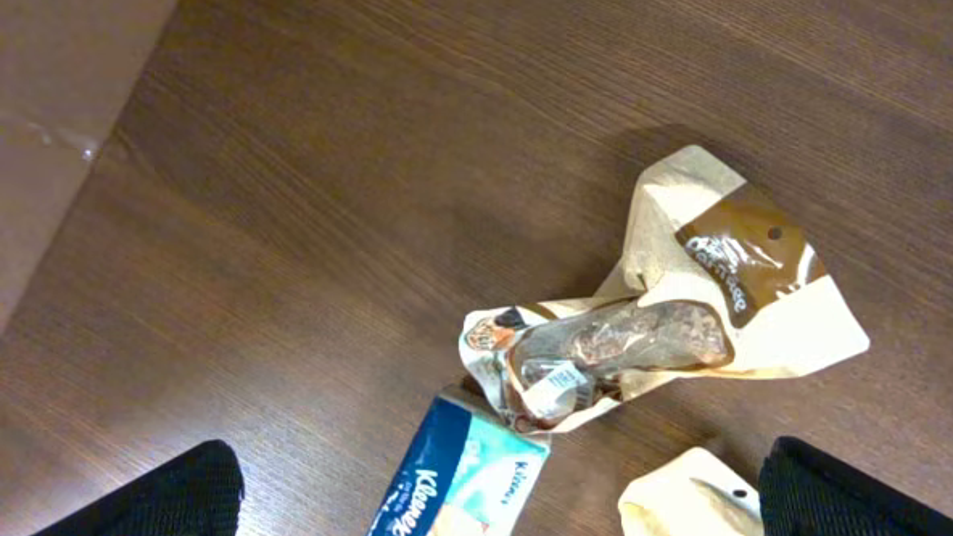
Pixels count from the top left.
- Pick the crumpled cream packet at (693, 517) as your reference: is the Kleenex pack at (459, 501) to the left or to the right in the frame?
- left
- Which vertical direction in the image leads the gripper away from the crumpled cream packet at (693, 517)?
- up
- Will the fingertips stop short of the crumpled cream packet at (693, 517) if the gripper is pushed forward 8 inches? Write 1 for yes and 0 for no.
- 0
- If the goal is to close the gap to the Kleenex pack at (459, 501), should the gripper travel up or down in the image?
- down
